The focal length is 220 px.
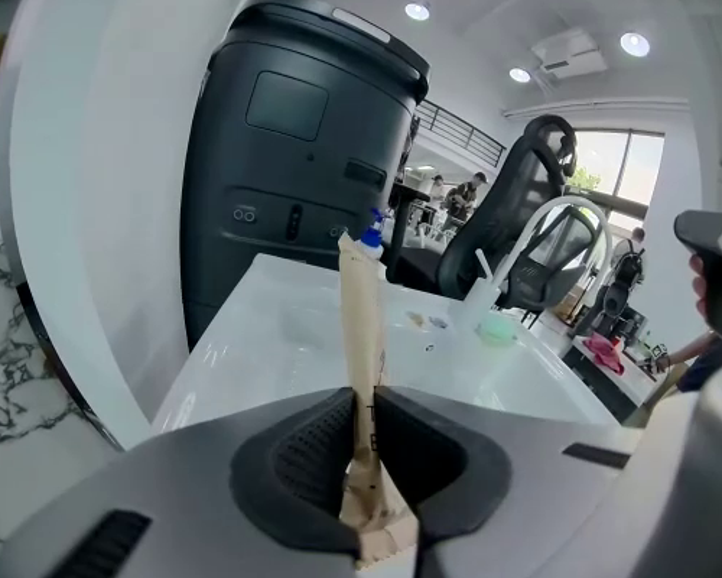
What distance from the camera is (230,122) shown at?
1.103 ft

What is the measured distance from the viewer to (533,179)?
553 mm

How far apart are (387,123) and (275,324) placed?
530mm

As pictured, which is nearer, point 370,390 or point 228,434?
point 228,434

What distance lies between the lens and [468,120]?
16.123 ft

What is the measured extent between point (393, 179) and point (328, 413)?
0.634 m

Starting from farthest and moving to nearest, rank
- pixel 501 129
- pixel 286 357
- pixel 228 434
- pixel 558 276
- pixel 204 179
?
pixel 501 129, pixel 558 276, pixel 204 179, pixel 286 357, pixel 228 434

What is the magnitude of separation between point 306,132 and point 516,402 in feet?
2.386

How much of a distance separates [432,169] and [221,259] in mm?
6736

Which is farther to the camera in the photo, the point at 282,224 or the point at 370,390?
the point at 282,224

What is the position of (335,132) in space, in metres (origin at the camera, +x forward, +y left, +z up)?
(0.423, 0.058, 0.351)

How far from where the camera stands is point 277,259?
0.389 metres

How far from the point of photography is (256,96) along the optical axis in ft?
1.067

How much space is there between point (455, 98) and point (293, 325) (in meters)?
7.299

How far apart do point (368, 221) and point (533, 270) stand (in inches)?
40.95

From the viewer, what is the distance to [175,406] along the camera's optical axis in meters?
0.130

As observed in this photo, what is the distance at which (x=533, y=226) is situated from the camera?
345mm

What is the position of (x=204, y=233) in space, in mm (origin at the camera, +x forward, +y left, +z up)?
(426, 355, 124)

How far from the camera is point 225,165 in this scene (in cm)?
37.6

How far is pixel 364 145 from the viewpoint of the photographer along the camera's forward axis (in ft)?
1.530

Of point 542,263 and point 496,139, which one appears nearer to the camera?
point 542,263

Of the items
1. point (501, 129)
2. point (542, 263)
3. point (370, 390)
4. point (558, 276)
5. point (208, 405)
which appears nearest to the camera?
point (370, 390)

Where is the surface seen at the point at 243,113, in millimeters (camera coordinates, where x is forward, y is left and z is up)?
(335, 239, 352)
